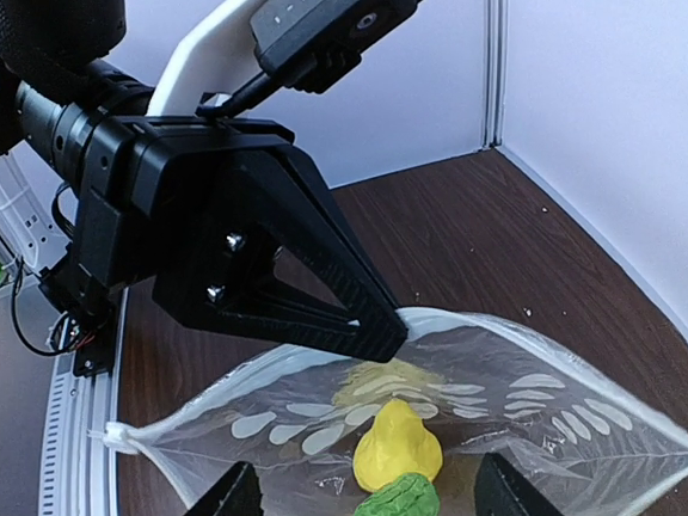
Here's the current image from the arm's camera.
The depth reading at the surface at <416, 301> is 49.7 cm.
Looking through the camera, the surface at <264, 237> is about 13.3 cm away.
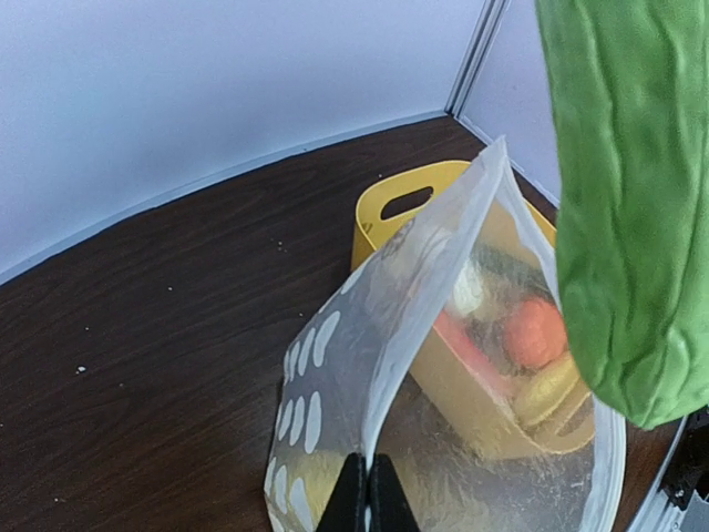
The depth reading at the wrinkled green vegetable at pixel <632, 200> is 3.5 cm.
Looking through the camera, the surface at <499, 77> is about 63.1 cm away.
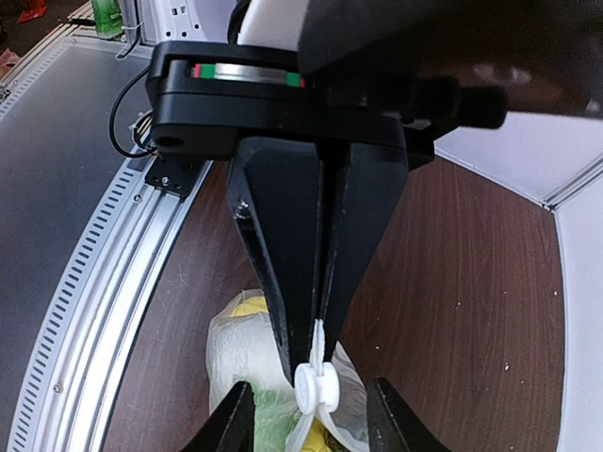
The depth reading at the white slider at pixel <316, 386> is 8.5 cm.
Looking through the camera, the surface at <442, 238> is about 47.7 cm away.
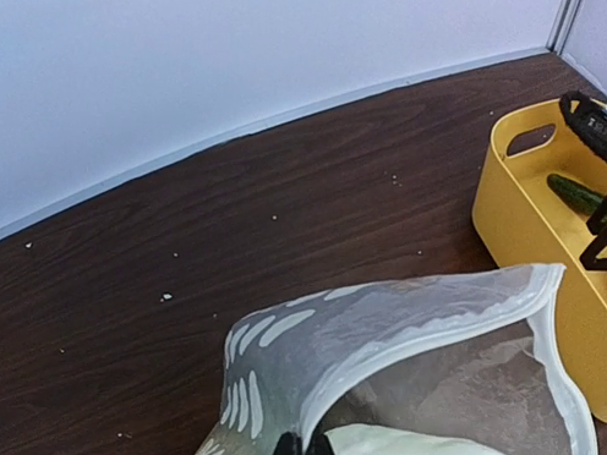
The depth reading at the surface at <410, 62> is 57.2 cm.
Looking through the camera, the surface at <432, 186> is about 45.0 cm away.
